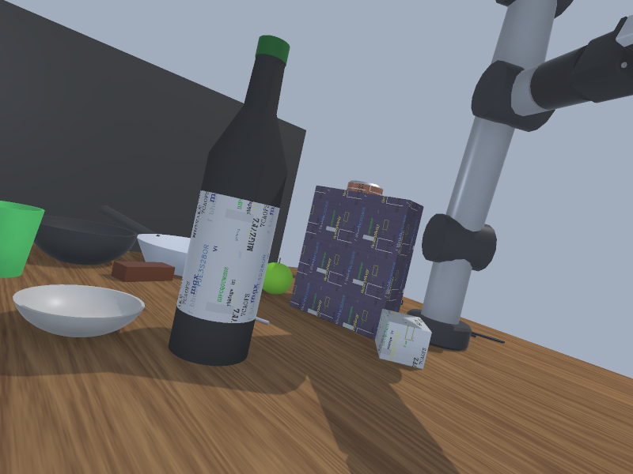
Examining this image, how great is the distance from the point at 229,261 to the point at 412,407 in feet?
0.690

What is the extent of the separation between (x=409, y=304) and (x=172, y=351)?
657 millimetres

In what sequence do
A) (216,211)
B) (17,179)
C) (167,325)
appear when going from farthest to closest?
(17,179) → (167,325) → (216,211)

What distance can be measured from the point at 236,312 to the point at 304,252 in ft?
0.932

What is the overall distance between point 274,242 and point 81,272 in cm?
89.4

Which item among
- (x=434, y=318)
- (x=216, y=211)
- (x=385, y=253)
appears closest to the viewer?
(x=216, y=211)

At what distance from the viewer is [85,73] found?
952mm

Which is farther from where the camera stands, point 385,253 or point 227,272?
point 385,253

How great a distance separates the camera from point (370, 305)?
1.776 feet

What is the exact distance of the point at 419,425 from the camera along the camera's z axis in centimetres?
31.3

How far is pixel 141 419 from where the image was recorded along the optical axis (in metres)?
0.239

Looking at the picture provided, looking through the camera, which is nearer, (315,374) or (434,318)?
(315,374)

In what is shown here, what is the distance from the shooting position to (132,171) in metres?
1.062

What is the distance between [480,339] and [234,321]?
523mm

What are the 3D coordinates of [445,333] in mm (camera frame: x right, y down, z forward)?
(192, 144, 565)

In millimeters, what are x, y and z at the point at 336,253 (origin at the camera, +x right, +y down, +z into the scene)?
(31, 25, 582)

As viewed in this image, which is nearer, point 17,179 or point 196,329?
point 196,329

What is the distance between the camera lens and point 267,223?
1.138 feet

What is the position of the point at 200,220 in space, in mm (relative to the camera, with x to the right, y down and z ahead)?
(-103, -15, 339)

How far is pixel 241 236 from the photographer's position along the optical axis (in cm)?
33.3

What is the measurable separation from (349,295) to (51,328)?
1.200 ft

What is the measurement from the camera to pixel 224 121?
1210mm

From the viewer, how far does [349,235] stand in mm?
572
